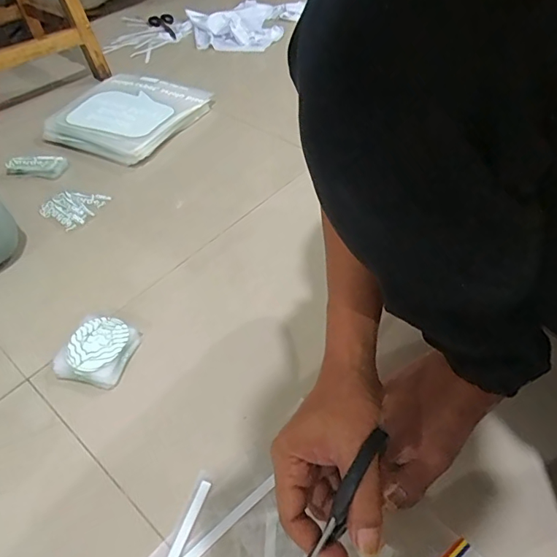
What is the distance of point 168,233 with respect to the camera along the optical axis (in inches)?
29.90

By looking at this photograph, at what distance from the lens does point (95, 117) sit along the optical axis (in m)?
0.895

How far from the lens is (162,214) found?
78.9 cm

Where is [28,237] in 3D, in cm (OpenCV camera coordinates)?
(-39.7, -6.6, 73.1)

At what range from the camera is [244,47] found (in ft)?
3.916

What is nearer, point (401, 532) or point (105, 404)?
point (401, 532)

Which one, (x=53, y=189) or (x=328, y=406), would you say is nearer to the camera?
(x=328, y=406)

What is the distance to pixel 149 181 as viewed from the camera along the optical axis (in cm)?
83.2

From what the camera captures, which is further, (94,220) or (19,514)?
(94,220)

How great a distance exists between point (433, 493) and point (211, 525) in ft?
0.718

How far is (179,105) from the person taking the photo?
93.0 centimetres

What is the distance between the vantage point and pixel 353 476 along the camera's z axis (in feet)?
1.088

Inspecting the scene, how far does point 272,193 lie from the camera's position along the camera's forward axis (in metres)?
0.791

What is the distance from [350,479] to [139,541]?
24.5 cm

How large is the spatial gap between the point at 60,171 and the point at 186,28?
2.266 feet

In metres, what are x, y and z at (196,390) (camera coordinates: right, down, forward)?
(-0.097, 0.131, 0.556)

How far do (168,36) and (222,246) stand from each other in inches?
32.76

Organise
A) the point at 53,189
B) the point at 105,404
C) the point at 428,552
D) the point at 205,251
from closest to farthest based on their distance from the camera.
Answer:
the point at 428,552
the point at 105,404
the point at 205,251
the point at 53,189

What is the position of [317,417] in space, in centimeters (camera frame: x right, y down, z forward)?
(2.9, 10.4, 36.1)

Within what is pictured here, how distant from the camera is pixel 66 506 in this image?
477 millimetres

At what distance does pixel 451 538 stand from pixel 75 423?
1.321 ft

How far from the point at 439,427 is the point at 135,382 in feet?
1.123

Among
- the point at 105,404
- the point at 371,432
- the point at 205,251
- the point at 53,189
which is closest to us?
the point at 371,432
